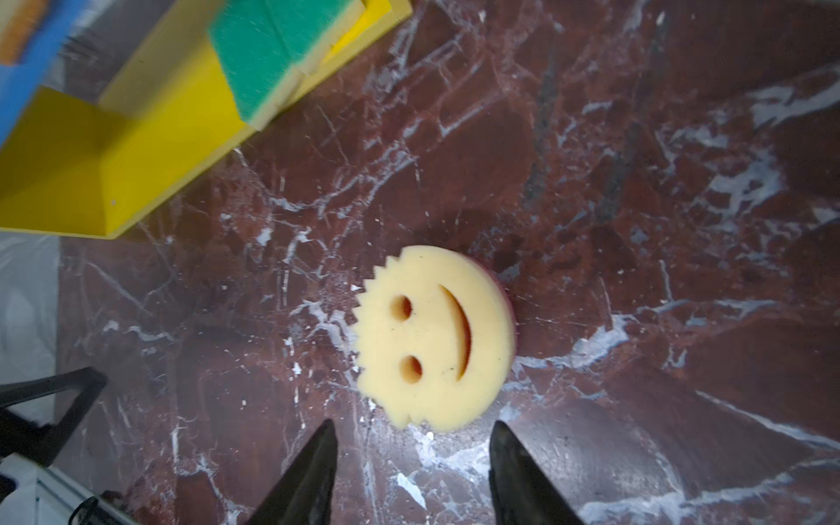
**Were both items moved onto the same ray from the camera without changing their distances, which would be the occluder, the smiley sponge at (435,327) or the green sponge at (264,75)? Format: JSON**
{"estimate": "the smiley sponge"}

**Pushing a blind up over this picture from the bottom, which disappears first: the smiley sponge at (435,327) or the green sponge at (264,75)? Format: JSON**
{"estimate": "the smiley sponge"}

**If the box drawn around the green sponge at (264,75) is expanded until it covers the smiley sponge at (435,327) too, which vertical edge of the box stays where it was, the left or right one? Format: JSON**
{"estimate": "left"}

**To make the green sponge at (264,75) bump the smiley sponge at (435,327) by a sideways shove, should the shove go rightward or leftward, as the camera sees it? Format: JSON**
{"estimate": "rightward"}

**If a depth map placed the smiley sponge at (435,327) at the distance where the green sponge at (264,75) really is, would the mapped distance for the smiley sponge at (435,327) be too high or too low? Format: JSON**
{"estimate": "too high"}

